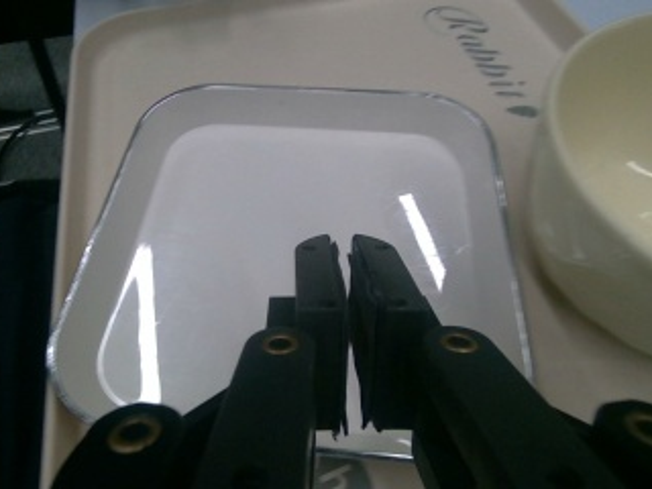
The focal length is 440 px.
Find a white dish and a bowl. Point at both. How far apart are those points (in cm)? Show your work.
White dish: at (263, 168), depth ≈ 20.3 cm
Bowl: at (632, 198), depth ≈ 18.6 cm
Difference in the image plane ≈ 15.8 cm
Depth difference = 20.3 − 18.6 = 1.7 cm
Distance = √(difference in the image plane² + depth difference²) = √(15.8² + 1.7²) = 15.9 cm
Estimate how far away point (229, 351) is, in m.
0.157
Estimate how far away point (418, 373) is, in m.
0.070
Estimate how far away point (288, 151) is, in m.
0.208
